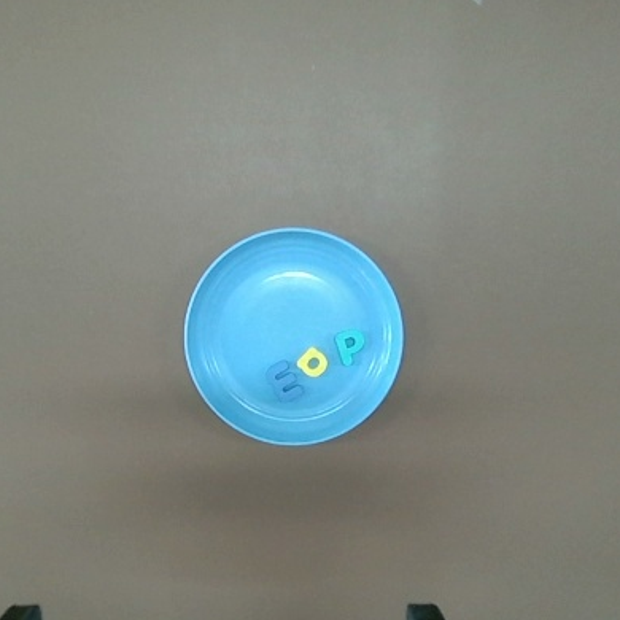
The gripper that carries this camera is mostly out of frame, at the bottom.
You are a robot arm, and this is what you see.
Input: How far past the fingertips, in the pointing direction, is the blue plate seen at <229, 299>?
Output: 415 millimetres along the approach axis.
